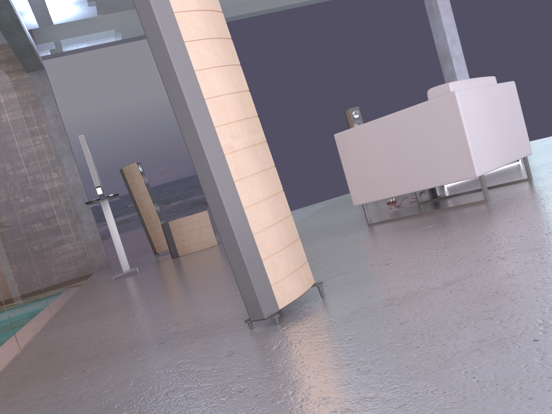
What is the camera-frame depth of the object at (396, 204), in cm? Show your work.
Opposite edges: (386, 204), (408, 197)
Real size across the line of sight ≈ 20.3 cm
Size in pixels = sqrt((408 - 386)^2 + (204 - 197)^2) = 23 px
Focal length ≈ 570 px
Distance = focal length * real size / size in pixels = 570 * 20.3 / 23 = 503.1 cm
